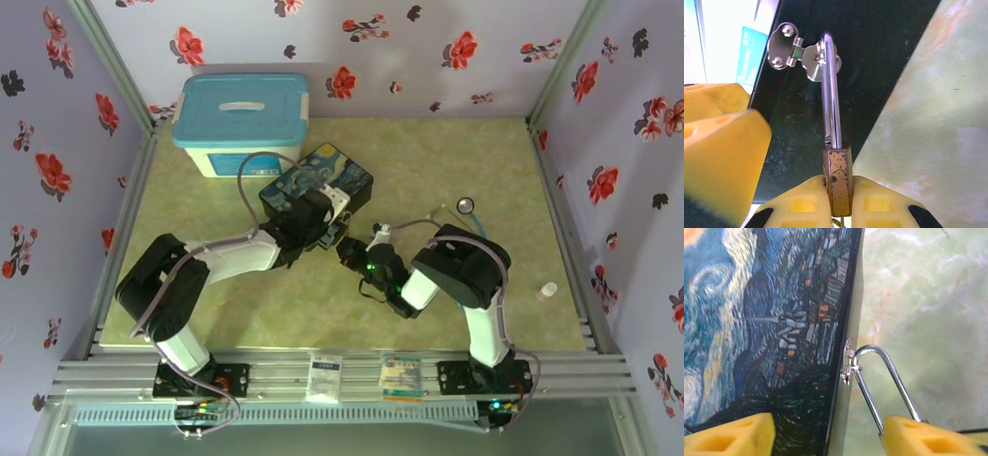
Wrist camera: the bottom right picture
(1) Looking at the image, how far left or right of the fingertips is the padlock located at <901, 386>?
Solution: Right: 2.3 inches
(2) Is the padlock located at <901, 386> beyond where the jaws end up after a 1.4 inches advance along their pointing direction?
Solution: Yes
